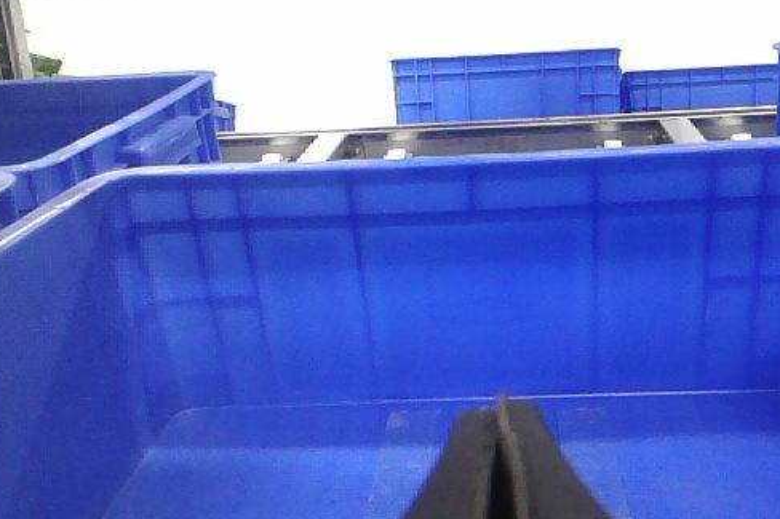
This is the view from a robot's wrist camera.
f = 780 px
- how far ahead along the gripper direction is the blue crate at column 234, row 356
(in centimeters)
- 34.2cm.
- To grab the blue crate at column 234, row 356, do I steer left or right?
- Confirmed: left.
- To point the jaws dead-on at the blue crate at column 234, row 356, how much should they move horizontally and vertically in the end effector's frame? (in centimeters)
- Go 16.2cm left and 16.6cm down.
